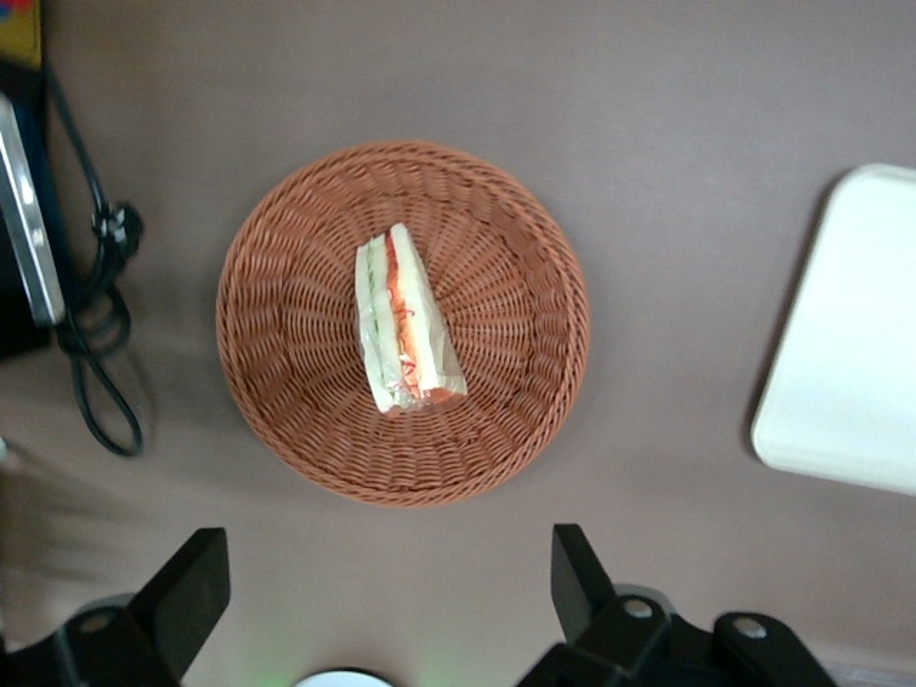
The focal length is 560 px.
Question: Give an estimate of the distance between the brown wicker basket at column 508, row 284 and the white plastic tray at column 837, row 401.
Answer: 31.5 cm

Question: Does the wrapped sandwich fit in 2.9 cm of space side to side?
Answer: nope

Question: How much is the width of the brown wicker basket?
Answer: 29.0 cm

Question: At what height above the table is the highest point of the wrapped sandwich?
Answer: 12.7 cm

